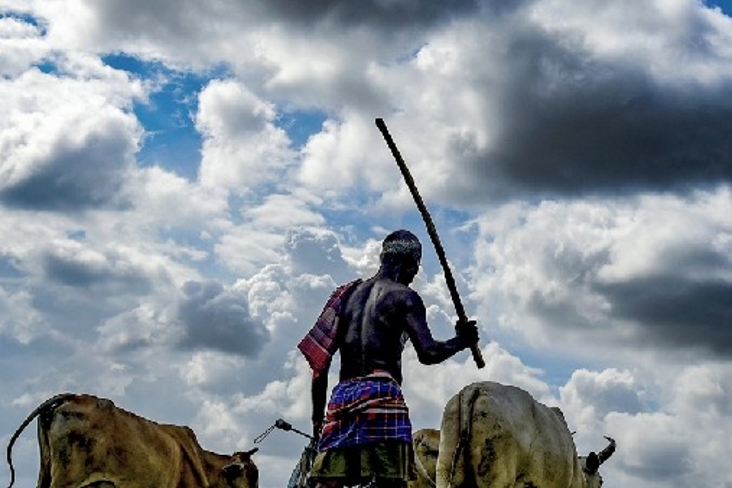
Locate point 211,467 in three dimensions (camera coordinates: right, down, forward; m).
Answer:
(-2.68, 3.96, 19.50)

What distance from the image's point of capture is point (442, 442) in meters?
11.1

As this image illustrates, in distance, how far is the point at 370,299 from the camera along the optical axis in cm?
864

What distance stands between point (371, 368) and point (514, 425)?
3.14 metres

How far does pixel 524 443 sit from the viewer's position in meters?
11.2

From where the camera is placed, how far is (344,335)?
868 cm

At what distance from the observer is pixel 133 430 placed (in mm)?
16820

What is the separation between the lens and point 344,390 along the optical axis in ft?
27.8

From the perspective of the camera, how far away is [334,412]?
8.45 metres

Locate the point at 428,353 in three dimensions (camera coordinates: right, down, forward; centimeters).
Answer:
(50, 87, 852)

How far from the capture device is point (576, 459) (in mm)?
11995

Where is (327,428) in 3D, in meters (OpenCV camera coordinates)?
(-0.29, 1.43, 8.47)

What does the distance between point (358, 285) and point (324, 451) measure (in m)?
1.36

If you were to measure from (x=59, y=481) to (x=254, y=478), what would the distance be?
16.8 ft

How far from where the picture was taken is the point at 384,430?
8.25m

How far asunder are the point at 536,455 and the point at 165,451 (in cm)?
790
